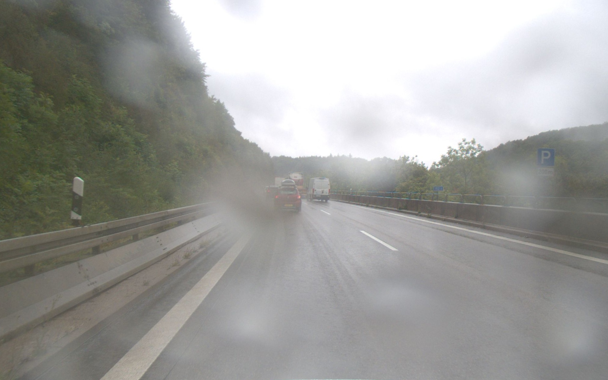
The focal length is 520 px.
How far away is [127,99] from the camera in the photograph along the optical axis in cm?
3110

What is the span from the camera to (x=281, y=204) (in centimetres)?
3179

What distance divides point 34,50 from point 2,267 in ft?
49.4

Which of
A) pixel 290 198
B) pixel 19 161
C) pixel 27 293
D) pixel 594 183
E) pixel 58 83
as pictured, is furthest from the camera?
pixel 290 198

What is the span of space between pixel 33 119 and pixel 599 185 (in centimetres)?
2489

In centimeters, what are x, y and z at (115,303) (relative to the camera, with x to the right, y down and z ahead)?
(-255, 145, 709)

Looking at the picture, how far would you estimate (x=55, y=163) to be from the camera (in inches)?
493

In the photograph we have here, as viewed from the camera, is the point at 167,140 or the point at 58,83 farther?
the point at 167,140

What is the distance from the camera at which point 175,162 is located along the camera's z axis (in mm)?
35325

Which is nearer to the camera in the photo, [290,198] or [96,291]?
[96,291]

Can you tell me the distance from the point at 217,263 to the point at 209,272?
1.05m

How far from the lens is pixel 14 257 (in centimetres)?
550

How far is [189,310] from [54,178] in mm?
6147

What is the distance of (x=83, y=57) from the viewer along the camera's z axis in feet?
76.5

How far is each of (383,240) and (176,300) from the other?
9.18 meters

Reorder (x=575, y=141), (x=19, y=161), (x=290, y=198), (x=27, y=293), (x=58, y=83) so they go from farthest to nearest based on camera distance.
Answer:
(x=290, y=198), (x=58, y=83), (x=575, y=141), (x=19, y=161), (x=27, y=293)

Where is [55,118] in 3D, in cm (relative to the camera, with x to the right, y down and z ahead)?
(-748, -205, 1582)

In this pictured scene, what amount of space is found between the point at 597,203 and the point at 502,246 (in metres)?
12.7

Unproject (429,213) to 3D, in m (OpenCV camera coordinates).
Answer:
(6.75, 1.21, 28.00)

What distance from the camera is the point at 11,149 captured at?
34.4 ft

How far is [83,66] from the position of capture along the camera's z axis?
23.4 m

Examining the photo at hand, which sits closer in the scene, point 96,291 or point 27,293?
point 27,293

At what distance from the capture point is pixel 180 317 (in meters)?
6.37
